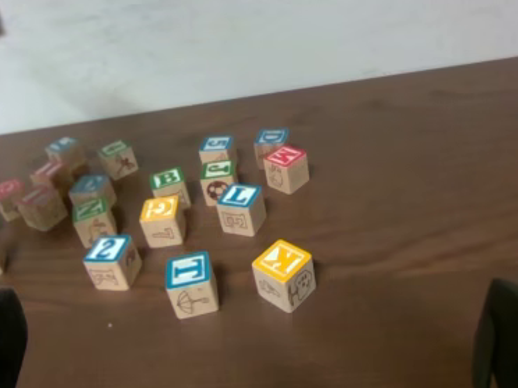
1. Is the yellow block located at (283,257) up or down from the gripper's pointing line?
Down.
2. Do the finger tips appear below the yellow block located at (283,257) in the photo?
Yep.
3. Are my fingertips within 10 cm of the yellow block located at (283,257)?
Nope.
